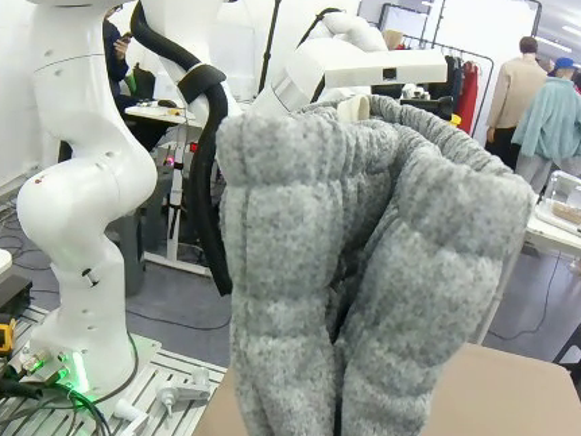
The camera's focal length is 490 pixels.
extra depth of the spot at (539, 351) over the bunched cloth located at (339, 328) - 229.0 cm
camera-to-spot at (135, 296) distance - 235.5 cm
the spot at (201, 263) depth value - 272.3 cm
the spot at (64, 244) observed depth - 61.2 cm
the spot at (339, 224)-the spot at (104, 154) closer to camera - the spot at (339, 224)
